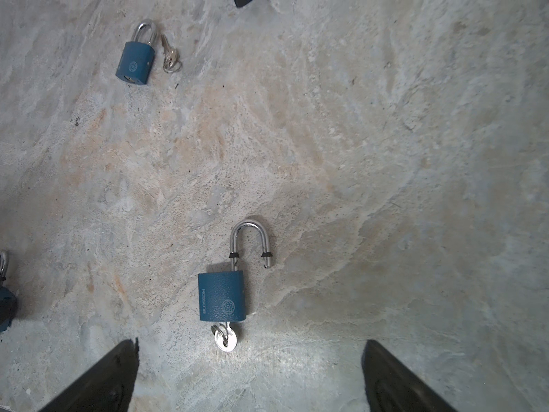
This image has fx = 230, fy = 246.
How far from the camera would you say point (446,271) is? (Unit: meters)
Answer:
0.151 meters
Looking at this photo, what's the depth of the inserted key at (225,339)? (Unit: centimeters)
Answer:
16.7 centimeters
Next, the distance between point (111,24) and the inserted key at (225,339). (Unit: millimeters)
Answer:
357 millimeters
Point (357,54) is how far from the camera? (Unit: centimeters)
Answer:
18.7 centimeters
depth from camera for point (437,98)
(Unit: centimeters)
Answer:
16.9 centimeters
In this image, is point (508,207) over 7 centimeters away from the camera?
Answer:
yes
